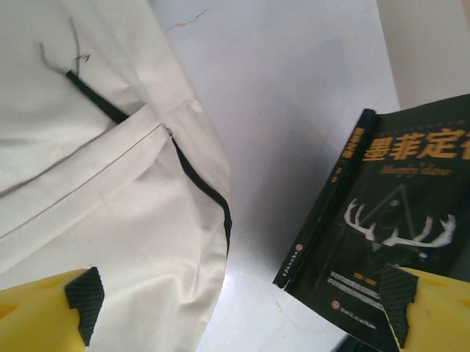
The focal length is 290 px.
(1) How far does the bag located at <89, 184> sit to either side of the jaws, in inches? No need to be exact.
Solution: 4 left
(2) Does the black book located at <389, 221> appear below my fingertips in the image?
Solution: no
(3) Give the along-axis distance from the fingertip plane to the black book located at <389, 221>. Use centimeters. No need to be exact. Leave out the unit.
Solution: 12
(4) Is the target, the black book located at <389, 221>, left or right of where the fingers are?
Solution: right
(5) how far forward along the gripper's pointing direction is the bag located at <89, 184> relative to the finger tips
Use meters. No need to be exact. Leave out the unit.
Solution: 0.10
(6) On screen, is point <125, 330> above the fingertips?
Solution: no
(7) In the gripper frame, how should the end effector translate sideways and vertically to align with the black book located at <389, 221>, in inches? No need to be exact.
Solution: 5 right, 2 down
